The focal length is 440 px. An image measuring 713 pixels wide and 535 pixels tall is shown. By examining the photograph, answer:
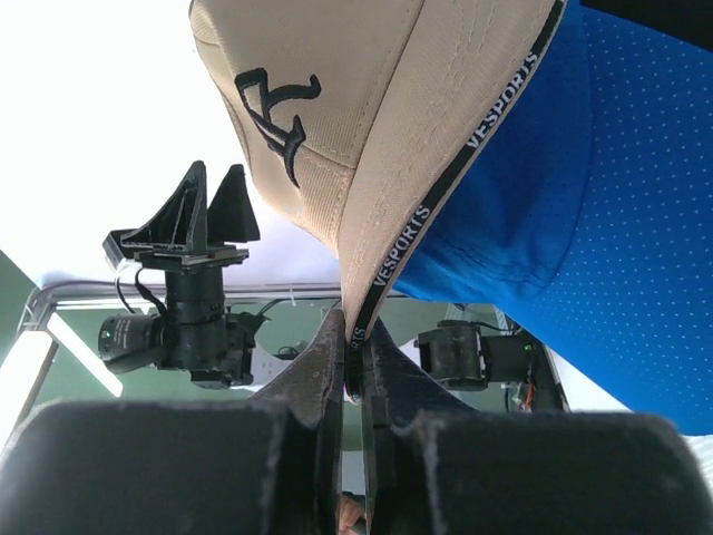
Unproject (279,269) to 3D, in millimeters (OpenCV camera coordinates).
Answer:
(-171, 4, 924)

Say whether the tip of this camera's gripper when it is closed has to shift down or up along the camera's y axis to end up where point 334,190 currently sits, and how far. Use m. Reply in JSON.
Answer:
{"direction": "up", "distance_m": 0.045}

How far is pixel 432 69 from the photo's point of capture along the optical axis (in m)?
0.121

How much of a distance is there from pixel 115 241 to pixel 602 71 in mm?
460

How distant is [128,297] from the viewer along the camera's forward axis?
95.4cm

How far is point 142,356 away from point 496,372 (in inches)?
16.66

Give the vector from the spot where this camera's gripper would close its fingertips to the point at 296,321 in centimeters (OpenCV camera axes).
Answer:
(-14.3, 10.8, 85.2)

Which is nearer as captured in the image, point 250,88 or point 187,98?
point 250,88

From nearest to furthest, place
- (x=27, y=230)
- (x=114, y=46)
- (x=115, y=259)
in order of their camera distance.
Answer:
(x=115, y=259), (x=114, y=46), (x=27, y=230)

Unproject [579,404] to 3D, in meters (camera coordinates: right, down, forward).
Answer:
(0.240, 0.149, 0.471)

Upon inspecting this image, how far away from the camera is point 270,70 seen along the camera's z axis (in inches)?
6.64

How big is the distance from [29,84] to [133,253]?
14.45 inches

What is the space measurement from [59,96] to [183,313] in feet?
1.386

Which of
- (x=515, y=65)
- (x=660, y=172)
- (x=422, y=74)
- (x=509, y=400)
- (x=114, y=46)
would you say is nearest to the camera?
(x=515, y=65)

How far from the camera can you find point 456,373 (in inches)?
21.65

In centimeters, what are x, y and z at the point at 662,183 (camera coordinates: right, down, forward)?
(11.5, -3.2, 16.3)

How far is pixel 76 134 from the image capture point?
26.03 inches

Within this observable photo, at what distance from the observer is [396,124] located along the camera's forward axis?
13.0 centimetres

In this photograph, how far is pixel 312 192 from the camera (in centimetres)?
16.8

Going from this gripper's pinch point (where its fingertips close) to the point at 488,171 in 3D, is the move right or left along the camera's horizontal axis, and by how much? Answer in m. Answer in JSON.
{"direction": "right", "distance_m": 0.057}

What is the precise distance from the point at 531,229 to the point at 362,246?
0.096m

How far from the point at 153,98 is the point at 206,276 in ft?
1.128

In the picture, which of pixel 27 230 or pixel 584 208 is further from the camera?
pixel 27 230

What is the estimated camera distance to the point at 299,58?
6.48 inches

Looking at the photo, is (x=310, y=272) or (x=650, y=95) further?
(x=310, y=272)

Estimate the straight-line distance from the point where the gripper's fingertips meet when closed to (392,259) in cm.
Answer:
4.5

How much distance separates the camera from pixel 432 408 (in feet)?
0.235
